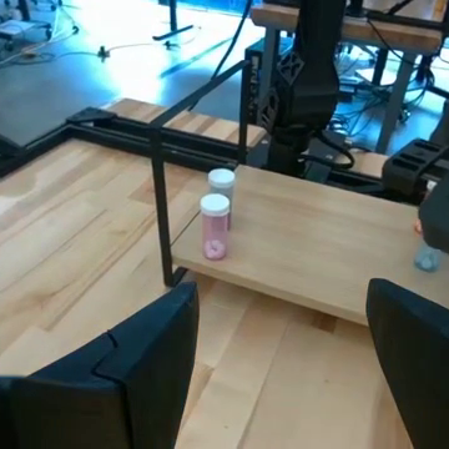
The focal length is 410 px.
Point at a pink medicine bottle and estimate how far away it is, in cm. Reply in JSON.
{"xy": [213, 205], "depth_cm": 35.9}
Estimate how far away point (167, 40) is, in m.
3.909
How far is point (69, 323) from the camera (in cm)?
37.8
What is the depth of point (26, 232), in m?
0.475
